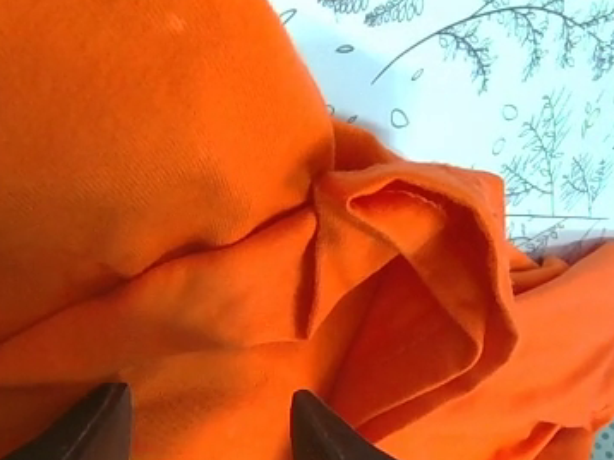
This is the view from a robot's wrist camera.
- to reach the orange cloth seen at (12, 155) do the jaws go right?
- No
